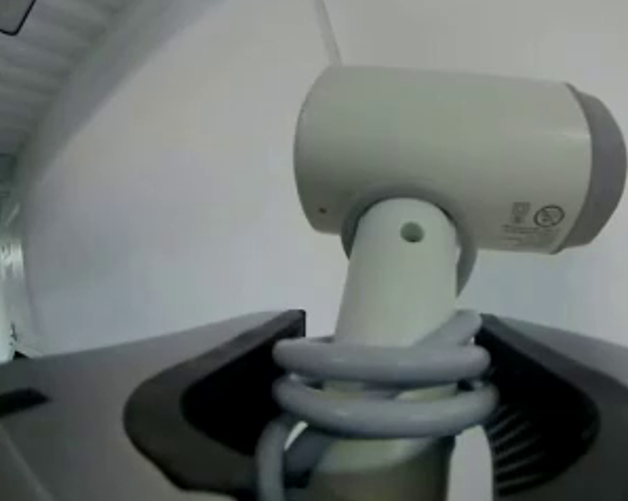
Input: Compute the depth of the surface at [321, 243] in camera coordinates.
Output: Roughly 769 mm from the viewpoint.
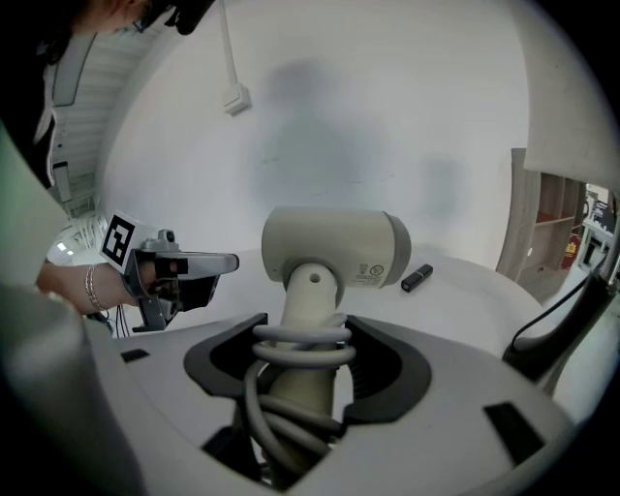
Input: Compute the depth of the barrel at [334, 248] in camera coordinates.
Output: Roughly 110 mm from the viewpoint.
